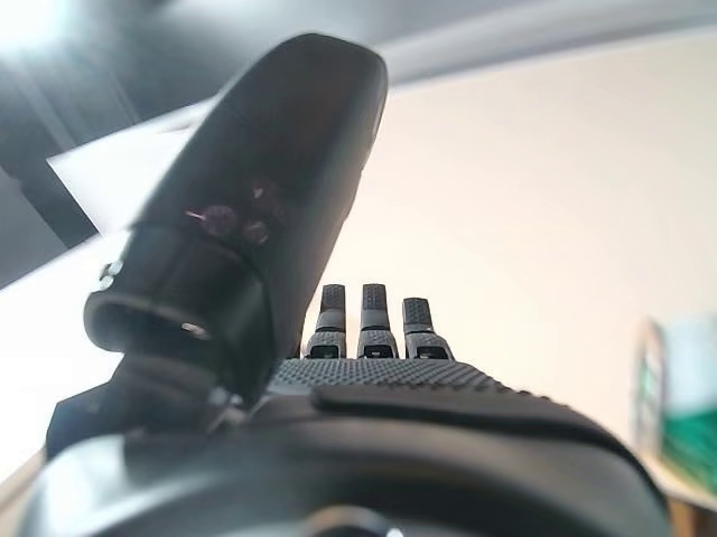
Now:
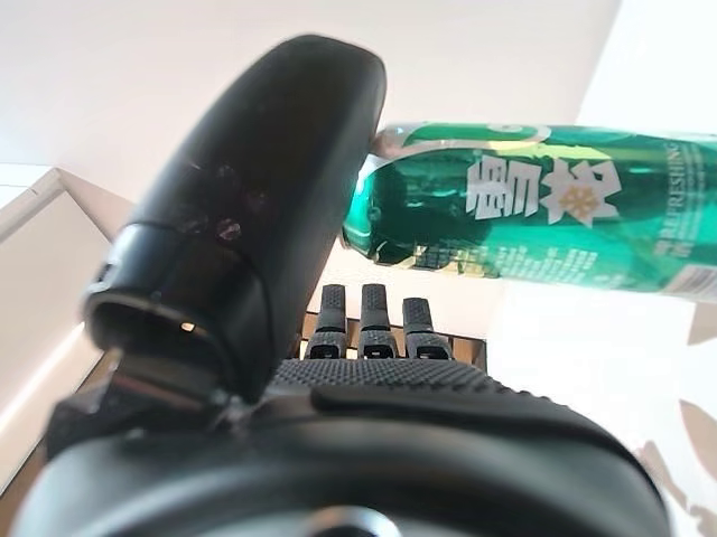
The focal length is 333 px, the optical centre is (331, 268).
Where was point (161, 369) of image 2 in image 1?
on the gripper
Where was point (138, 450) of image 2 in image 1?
on the gripper
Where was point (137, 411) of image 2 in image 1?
on the gripper
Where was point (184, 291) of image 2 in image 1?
on the gripper
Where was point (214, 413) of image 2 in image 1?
on the gripper
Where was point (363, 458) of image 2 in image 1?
on the gripper
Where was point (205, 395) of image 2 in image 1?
on the gripper
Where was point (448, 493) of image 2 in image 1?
on the gripper
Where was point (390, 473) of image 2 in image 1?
on the gripper
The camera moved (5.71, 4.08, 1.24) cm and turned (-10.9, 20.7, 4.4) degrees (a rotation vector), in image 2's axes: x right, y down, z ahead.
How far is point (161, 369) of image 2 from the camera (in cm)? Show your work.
Match in image 1: it moves with the camera, so can't triangulate
Depth by eye ≈ 5.2 cm
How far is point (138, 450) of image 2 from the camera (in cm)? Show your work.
Match in image 1: it moves with the camera, so can't triangulate
Depth by eye ≈ 5.0 cm
